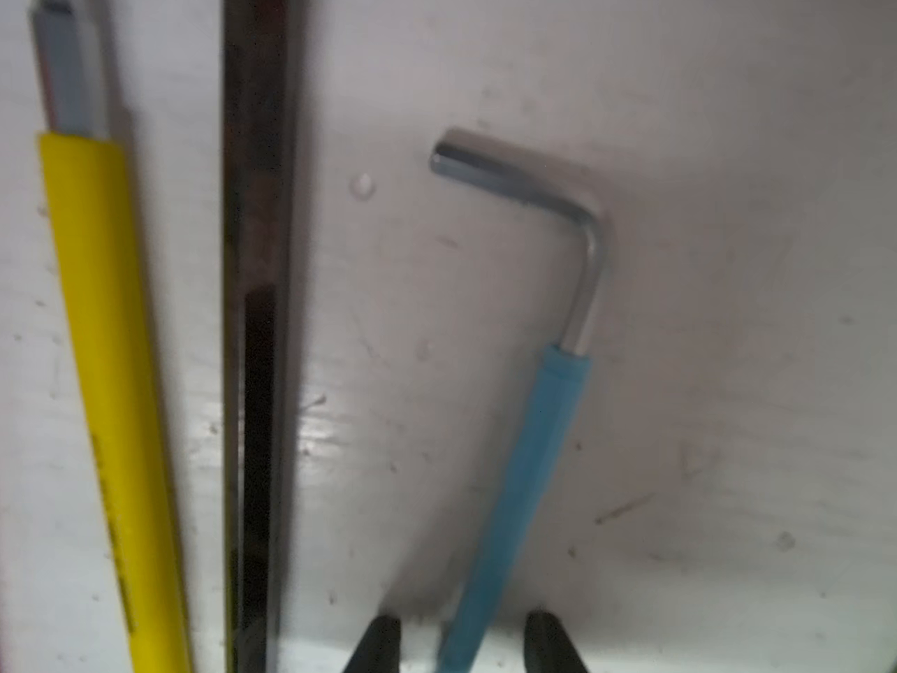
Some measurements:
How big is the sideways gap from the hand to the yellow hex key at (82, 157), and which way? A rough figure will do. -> 5 centimeters left.
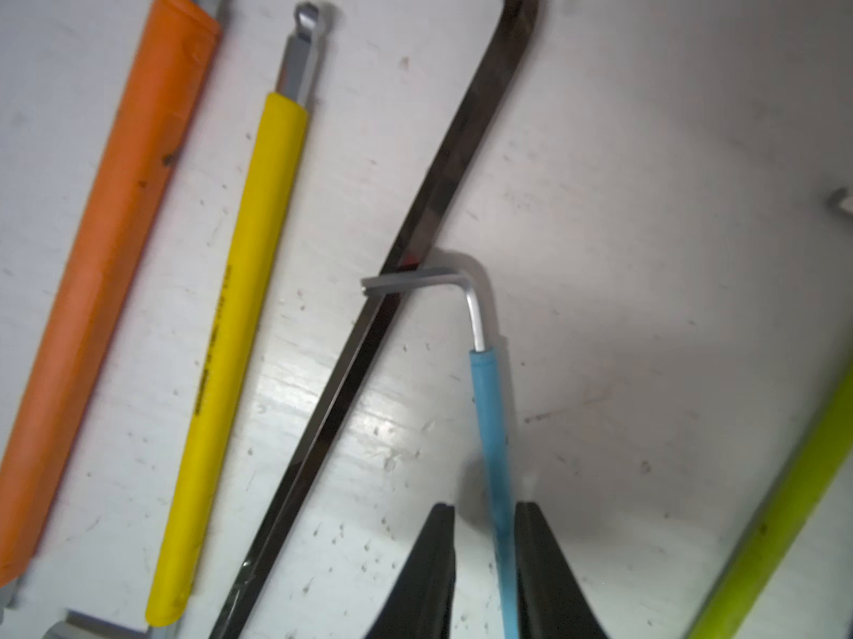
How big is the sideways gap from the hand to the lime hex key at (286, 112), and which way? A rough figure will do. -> 4 centimeters left.
